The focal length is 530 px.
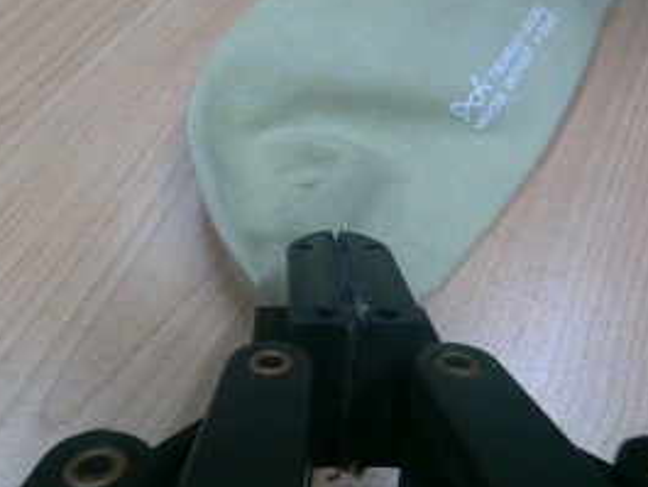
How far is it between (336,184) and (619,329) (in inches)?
2.67

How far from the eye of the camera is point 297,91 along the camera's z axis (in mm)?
121

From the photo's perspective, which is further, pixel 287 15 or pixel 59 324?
pixel 287 15

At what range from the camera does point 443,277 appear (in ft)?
0.38

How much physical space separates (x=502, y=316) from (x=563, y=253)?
0.91 inches

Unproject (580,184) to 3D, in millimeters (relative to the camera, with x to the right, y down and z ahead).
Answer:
(62, -14, 135)

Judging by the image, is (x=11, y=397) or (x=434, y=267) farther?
(x=434, y=267)

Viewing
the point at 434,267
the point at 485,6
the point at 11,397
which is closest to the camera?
the point at 11,397

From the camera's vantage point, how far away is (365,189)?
111 mm

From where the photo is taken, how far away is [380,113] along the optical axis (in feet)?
0.43

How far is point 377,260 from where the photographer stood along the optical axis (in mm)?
89

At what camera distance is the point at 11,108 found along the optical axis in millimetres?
131

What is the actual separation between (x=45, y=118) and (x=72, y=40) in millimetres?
29

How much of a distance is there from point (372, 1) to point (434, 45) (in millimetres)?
19

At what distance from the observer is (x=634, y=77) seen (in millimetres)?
155

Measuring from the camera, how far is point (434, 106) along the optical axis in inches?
5.26

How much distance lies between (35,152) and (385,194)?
0.09 metres

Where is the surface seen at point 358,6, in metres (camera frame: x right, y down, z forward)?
(0.008, -0.059, 0.136)

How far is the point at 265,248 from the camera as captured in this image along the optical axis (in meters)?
0.10

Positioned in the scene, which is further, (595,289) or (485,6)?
(485,6)

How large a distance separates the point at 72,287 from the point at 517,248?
99mm

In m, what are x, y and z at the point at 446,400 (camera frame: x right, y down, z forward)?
(0.014, 0.018, 0.061)

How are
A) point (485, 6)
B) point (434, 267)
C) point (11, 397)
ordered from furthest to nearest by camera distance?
point (485, 6) → point (434, 267) → point (11, 397)
